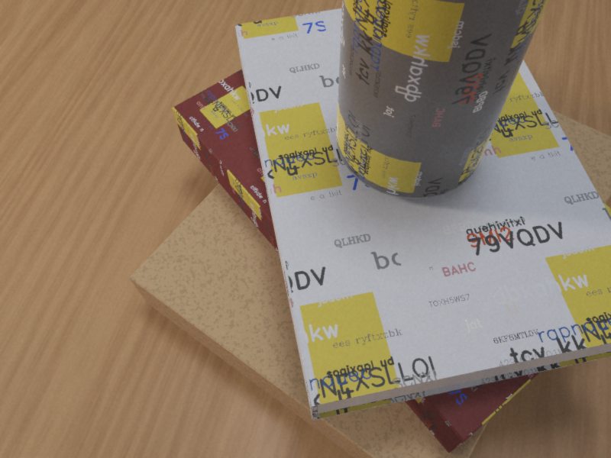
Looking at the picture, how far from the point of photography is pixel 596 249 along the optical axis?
227mm

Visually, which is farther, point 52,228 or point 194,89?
point 194,89

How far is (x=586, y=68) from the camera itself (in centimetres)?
40.3

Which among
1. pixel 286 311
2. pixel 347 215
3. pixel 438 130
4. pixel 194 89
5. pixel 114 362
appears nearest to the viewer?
pixel 438 130

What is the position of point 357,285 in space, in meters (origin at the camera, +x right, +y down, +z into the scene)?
(0.021, 0.023, 0.221)

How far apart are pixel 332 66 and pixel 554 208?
0.126m

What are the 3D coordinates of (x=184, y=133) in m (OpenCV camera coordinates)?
(-0.069, -0.055, 0.316)

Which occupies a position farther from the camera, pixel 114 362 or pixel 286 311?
pixel 114 362

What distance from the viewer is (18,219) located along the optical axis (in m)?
0.348

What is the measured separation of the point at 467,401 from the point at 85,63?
356mm

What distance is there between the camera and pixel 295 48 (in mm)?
288

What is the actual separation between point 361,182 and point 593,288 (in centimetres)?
10.3

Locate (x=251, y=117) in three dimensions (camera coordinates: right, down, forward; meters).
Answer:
(-0.029, -0.060, 0.300)

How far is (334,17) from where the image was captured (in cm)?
29.9

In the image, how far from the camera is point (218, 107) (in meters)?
0.304

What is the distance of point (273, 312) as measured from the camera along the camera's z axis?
0.276 m

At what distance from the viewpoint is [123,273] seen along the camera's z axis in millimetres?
328

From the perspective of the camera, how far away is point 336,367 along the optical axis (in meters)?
0.205

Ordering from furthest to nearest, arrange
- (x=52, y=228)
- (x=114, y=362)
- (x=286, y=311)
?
(x=52, y=228) → (x=114, y=362) → (x=286, y=311)

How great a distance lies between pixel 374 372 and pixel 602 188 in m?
0.191

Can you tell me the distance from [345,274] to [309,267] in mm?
15

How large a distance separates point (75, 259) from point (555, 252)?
0.864 feet
